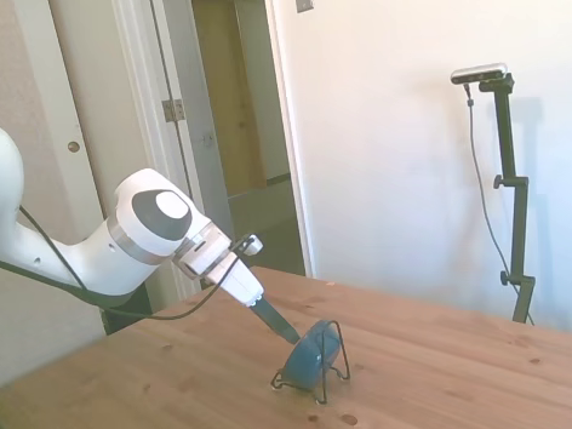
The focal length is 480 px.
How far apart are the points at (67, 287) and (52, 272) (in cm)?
3.7
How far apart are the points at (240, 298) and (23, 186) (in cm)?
30.1
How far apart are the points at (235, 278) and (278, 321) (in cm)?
10.7
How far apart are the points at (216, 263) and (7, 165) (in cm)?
29.0
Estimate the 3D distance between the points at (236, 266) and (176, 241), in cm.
9.0
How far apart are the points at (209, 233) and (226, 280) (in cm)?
9.4
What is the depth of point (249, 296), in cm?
67.4
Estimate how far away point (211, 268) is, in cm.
67.9
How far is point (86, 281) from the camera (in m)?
0.63
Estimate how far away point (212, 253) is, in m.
0.68
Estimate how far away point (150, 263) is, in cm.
64.3
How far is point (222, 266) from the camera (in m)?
0.68
